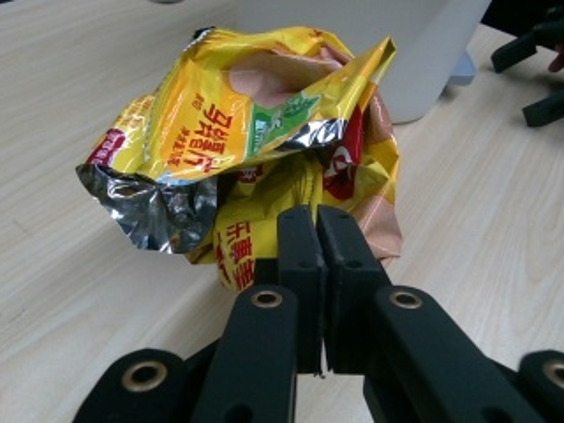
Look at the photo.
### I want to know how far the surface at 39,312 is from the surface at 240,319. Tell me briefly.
Roughly 17.6 centimetres in a straight line.

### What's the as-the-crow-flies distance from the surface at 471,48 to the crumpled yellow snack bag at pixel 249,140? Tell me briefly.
Roughly 41.6 centimetres in a straight line.

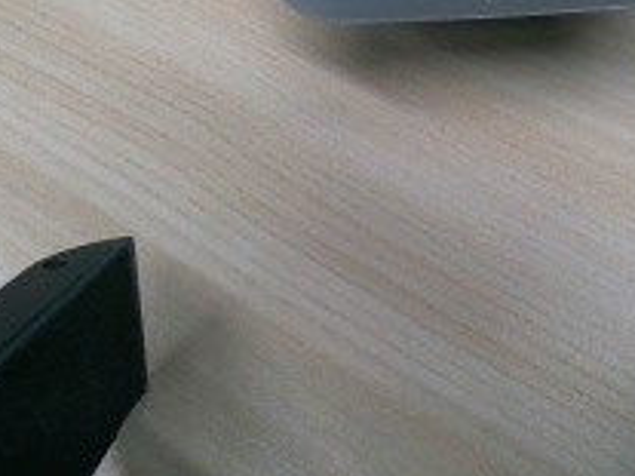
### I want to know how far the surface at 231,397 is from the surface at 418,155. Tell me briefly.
Roughly 5.0 centimetres in a straight line.

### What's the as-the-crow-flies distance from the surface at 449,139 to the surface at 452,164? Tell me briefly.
Roughly 0.5 centimetres in a straight line.

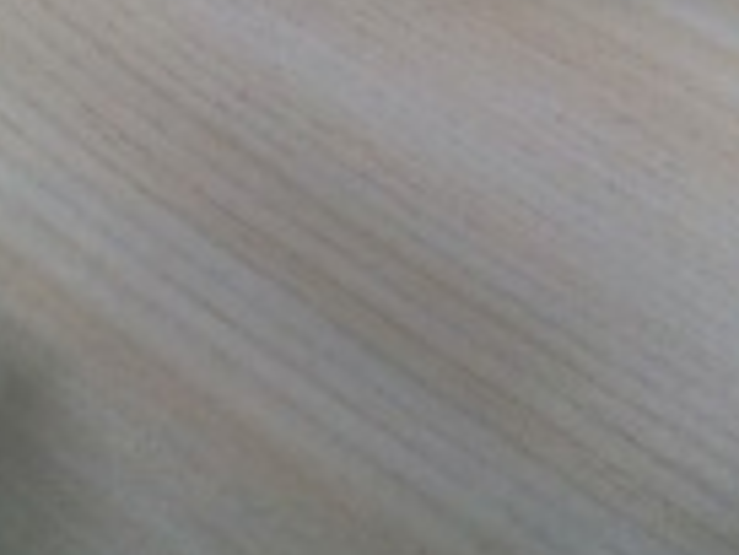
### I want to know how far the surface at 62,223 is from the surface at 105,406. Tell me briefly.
Roughly 1.8 centimetres in a straight line.

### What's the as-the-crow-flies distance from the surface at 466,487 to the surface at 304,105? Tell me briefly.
Roughly 4.0 centimetres in a straight line.

